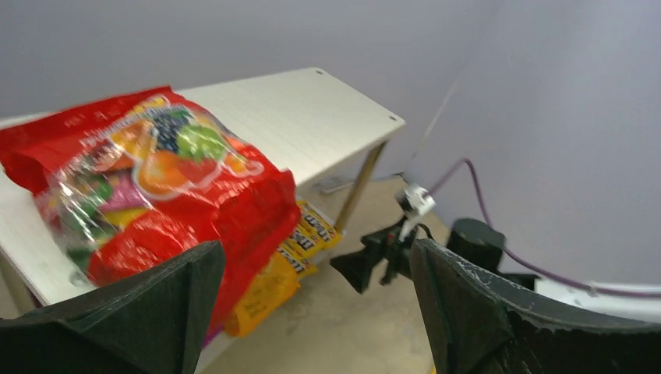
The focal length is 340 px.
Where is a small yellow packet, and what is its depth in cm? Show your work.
Location: (273, 286)
Opposite edges: (234, 336), (290, 266)
Size in the image = sqrt((290 - 234)^2 + (336 - 266)^2) = 90 px
Physical size ≈ 12.9 cm
Distance from the camera = focal length * physical size / size in the image = 340 * 12.9 / 90 = 48.7 cm
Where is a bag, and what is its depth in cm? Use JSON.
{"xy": [147, 182], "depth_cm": 20.4}
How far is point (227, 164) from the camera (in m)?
0.231
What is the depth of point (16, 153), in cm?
20.2
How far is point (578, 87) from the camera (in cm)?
70.6
